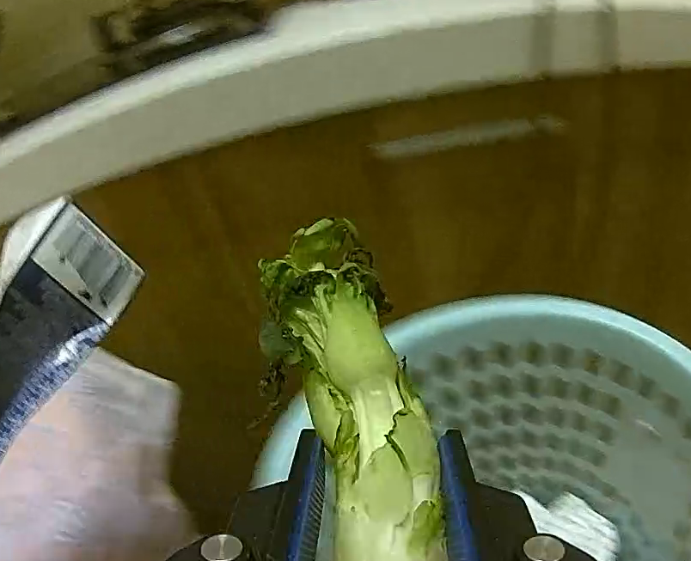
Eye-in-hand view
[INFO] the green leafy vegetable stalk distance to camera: 10.6 cm
